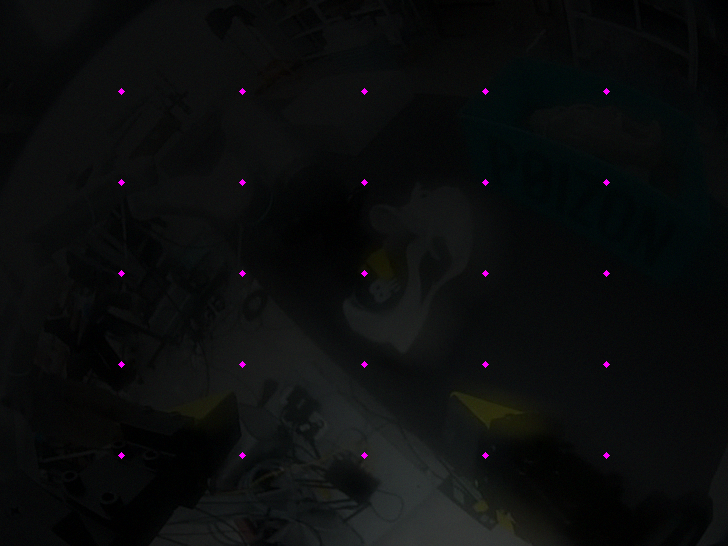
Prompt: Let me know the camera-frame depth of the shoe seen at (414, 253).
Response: 36.8cm from the camera.

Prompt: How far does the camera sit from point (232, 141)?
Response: Somewhere near 39.8cm.

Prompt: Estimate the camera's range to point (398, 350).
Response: Approximately 42.3cm.

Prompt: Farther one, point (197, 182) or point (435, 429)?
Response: I'd go with point (197, 182).

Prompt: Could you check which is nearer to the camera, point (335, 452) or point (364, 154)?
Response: Point (364, 154) is in front.

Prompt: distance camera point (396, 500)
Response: Its depth is about 81.4cm.

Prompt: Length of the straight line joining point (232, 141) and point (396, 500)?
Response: Around 115.4cm, point to point.

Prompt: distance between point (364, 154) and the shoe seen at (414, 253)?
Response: Around 42.6cm.

